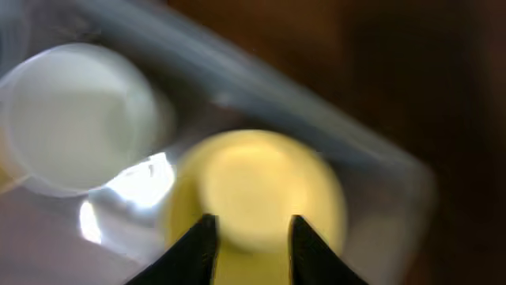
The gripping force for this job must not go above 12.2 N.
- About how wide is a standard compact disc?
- A standard compact disc is about 12 centimetres across.
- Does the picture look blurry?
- Yes, the whole picture is blurry.
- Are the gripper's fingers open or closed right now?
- Open
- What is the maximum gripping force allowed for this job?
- 12.2 N
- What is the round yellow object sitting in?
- A grey tray or bin
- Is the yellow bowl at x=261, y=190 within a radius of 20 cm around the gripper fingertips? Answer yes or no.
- Yes
